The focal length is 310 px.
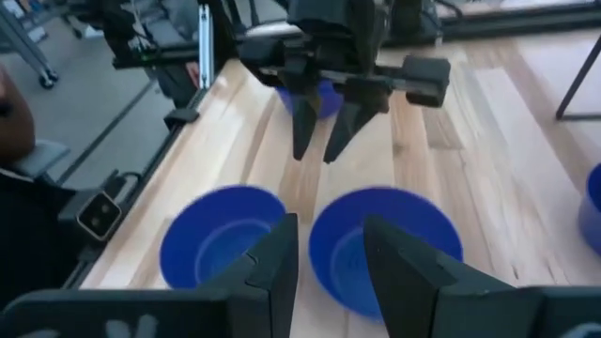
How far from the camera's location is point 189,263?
0.293 meters

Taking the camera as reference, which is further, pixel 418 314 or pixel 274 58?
pixel 274 58

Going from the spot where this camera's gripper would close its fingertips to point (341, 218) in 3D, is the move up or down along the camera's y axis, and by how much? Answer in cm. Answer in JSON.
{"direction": "down", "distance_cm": 2.7}

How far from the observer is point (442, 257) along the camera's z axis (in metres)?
0.072

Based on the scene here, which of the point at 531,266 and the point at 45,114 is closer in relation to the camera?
the point at 531,266

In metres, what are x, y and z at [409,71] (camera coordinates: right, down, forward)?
(0.085, -0.078, 0.240)

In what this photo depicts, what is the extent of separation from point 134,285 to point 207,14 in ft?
1.584

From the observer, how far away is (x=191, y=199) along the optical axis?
37.1cm

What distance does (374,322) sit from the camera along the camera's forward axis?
24.2 cm

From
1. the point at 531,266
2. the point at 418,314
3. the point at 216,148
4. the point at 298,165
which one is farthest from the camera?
the point at 216,148

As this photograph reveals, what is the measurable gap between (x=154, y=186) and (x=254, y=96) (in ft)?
0.726

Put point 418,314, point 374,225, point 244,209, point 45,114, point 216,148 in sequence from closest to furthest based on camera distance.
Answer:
1. point 418,314
2. point 374,225
3. point 244,209
4. point 216,148
5. point 45,114

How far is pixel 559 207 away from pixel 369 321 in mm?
214

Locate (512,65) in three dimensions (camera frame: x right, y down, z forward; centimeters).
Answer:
(32.4, -16.2, 46.5)

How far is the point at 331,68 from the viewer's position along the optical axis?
26.4cm

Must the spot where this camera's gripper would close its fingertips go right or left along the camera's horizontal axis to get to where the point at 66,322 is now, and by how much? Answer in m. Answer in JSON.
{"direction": "left", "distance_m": 0.039}

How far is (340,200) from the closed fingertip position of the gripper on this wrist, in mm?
176

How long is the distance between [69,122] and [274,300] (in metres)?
2.616

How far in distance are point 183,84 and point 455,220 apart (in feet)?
3.562

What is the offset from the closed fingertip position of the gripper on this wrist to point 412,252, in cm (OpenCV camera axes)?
(1.7, 0.1, -3.4)

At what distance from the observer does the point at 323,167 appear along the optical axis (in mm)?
374

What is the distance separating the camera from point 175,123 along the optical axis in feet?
1.623

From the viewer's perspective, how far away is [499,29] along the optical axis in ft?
1.719

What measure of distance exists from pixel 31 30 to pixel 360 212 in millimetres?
3767

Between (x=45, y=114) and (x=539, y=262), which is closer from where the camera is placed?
(x=539, y=262)

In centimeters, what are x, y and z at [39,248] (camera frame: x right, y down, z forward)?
(-49.9, 14.8, 57.7)

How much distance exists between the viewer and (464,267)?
67 mm
